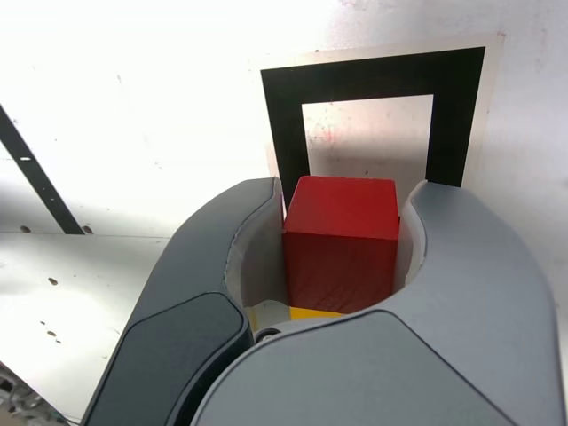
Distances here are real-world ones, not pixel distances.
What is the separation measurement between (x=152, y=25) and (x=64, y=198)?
0.505 feet

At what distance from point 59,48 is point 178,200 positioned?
0.105m

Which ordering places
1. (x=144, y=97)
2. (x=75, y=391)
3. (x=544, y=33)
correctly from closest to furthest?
(x=544, y=33)
(x=144, y=97)
(x=75, y=391)

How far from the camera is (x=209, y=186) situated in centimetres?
21.8

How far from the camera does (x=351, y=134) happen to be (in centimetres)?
17.7

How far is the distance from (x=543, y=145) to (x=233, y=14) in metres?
0.155

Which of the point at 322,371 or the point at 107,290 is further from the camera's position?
the point at 107,290

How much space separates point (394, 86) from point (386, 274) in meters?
0.092

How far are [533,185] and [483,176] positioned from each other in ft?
0.081

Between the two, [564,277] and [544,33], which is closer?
[544,33]

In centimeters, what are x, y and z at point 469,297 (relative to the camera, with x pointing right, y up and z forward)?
(3.6, -1.6, 6.5)

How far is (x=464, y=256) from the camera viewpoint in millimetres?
75

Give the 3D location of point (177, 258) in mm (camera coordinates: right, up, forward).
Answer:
(-26, -11, 87)

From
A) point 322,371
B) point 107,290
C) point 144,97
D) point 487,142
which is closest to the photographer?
point 322,371

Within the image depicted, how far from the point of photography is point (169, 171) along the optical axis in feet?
0.711

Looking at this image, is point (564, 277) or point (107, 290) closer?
point (564, 277)

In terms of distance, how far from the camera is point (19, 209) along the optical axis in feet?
0.893

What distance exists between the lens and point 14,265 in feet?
1.074

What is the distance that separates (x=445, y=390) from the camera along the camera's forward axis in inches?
2.00

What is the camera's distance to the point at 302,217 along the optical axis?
0.119 m

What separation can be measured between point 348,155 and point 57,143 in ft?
0.607

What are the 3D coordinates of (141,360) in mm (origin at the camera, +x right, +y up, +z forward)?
(-26, -28, 65)

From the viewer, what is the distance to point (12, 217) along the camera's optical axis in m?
0.281
